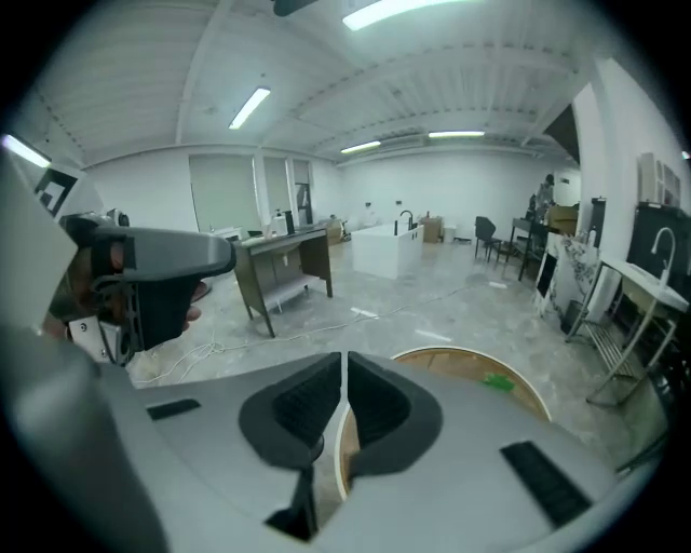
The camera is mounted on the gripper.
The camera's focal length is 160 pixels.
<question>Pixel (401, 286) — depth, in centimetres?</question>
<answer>It's about 182.0 centimetres away.</answer>
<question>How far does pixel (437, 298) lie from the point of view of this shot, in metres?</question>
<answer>Approximately 1.514 metres.</answer>
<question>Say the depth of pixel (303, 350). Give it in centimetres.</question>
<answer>Somewhere near 104.7 centimetres.</answer>
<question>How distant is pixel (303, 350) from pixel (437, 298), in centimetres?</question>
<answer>They're about 134.1 centimetres apart.</answer>
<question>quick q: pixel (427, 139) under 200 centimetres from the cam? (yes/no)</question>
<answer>No</answer>
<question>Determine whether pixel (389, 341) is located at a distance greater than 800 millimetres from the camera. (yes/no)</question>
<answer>Yes</answer>
